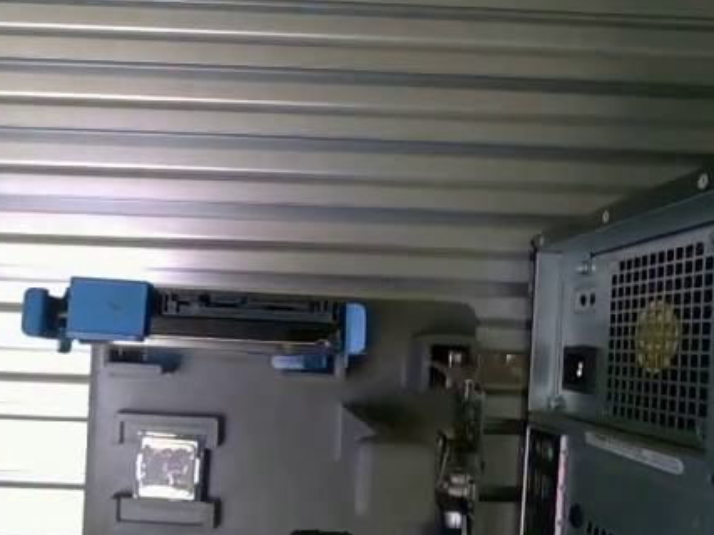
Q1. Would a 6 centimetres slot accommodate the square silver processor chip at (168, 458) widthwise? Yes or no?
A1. yes

